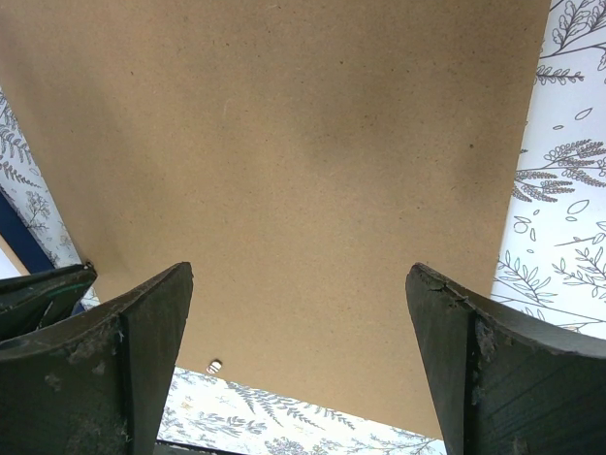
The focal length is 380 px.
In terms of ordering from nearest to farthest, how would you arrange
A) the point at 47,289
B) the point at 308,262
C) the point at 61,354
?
the point at 61,354
the point at 308,262
the point at 47,289

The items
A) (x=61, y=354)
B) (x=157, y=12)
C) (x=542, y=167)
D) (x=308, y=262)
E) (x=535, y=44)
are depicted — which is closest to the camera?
(x=61, y=354)

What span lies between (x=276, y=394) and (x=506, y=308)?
0.260 m

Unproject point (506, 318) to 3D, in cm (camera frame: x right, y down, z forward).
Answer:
(4.8, 2.2, 8.9)

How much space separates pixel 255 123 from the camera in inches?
7.68

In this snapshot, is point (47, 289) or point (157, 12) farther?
point (47, 289)

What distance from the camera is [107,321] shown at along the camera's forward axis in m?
0.089

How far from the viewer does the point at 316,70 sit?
17.1 centimetres

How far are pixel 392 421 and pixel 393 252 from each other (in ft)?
0.498

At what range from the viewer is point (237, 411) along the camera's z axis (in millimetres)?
356

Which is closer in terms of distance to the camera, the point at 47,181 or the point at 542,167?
the point at 542,167

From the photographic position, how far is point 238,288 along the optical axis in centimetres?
26.5

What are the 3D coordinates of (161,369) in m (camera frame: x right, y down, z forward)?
(-0.044, 0.044, 0.118)

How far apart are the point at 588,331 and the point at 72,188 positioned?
33.3 centimetres

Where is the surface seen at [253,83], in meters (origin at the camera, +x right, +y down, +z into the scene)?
(-0.024, -0.070, 0.185)

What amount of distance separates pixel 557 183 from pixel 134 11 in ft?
0.700

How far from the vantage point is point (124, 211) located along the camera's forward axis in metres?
0.266

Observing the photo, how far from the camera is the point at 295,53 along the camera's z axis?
0.559ft

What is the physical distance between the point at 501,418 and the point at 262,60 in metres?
0.165

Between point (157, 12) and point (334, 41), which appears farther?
point (157, 12)

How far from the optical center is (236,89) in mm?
189

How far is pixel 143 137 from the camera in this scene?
0.226 meters

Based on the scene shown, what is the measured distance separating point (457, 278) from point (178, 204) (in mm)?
172
